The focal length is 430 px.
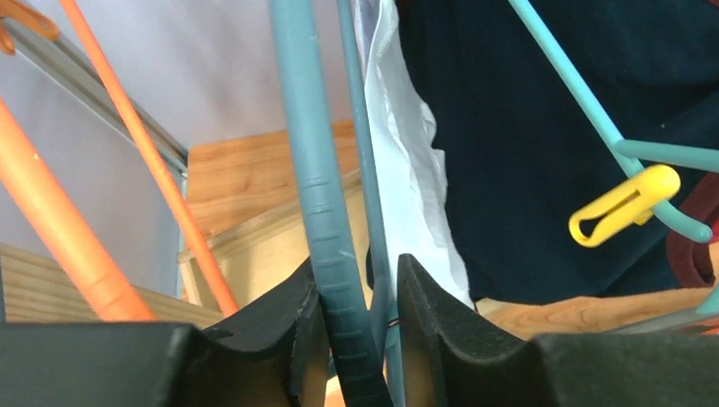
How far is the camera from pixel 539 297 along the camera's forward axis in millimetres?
420

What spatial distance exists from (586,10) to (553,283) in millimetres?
259

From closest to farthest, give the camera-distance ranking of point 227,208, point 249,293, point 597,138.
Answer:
point 597,138
point 249,293
point 227,208

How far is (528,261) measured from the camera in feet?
1.387

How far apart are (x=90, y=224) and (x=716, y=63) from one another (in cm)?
57.0

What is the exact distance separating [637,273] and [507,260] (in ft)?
0.379

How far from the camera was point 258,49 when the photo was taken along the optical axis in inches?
20.46

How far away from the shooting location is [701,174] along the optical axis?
0.827 feet

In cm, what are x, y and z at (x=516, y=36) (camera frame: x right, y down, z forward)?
(11.7, -12.4, 31.2)

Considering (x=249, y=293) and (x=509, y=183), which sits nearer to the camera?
(x=509, y=183)

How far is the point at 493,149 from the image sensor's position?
0.440 meters

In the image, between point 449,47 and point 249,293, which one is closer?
point 449,47

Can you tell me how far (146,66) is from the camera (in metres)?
0.521

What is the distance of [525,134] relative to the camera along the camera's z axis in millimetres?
382

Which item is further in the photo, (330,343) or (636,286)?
(636,286)

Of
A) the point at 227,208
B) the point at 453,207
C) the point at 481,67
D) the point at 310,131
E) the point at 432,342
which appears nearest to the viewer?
the point at 432,342

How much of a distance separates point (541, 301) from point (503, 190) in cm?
12.1

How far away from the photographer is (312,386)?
0.089 m

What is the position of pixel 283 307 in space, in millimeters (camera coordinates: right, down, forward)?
(-16, 22, 91)

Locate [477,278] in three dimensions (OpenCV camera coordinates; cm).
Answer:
(12.7, 8.1, 45.3)

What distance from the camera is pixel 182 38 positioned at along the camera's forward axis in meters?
0.491

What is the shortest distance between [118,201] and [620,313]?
0.631 m

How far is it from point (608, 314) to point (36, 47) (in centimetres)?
69.1
